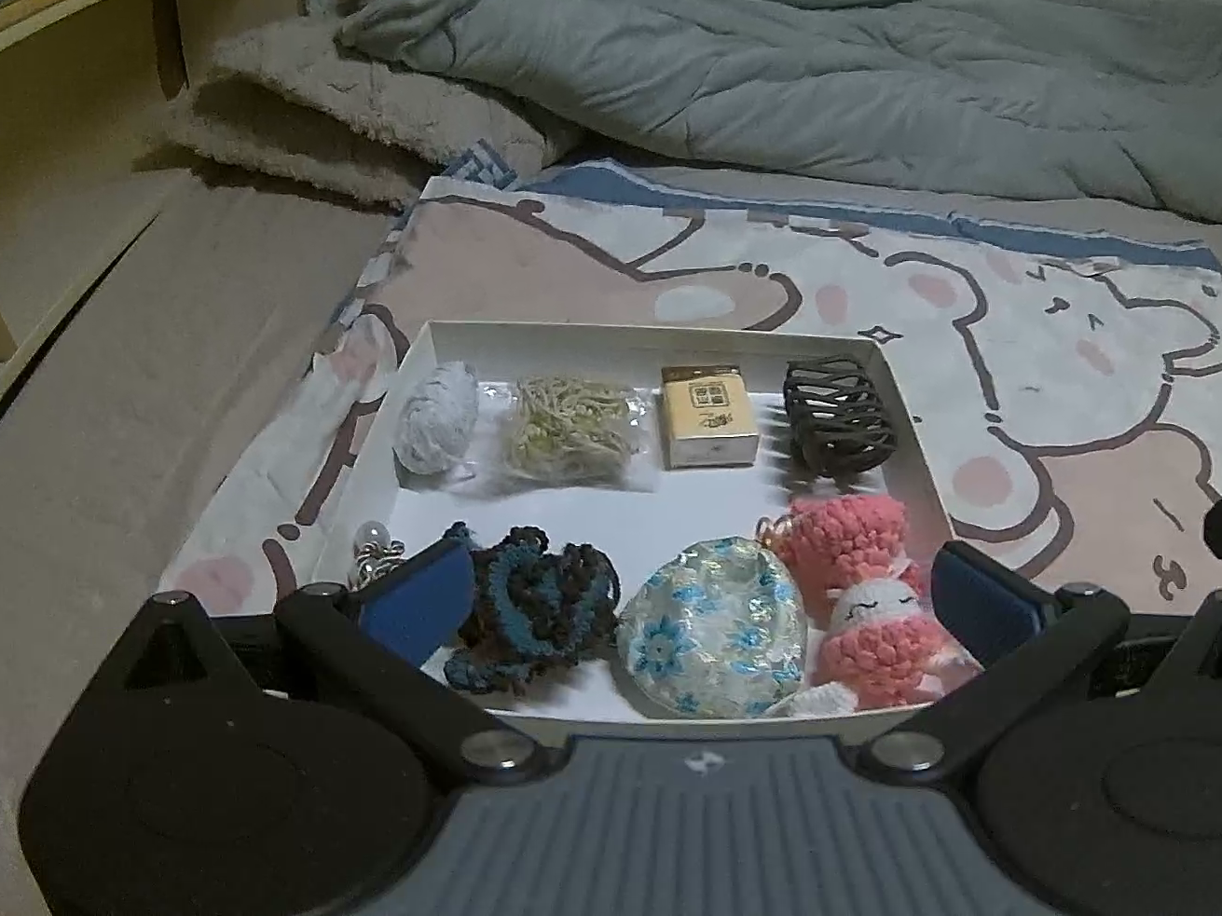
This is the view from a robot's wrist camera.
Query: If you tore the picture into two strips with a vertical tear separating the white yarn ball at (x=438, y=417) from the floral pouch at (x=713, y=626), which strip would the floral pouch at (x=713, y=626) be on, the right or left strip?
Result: right
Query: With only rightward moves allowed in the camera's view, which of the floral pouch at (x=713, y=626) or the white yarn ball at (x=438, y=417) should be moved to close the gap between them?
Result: the white yarn ball
